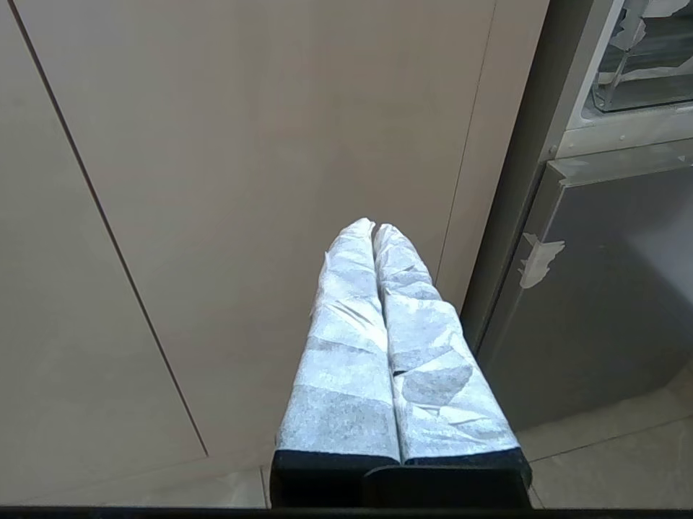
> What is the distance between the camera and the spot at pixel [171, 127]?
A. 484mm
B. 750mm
A
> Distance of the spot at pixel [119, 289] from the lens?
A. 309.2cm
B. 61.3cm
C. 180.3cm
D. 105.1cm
B
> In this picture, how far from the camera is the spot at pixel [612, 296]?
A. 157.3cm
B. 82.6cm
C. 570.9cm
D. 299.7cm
B
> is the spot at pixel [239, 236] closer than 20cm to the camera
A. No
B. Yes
A
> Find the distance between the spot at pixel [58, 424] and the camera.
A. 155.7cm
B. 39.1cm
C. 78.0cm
C
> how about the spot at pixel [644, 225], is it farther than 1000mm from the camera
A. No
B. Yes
A
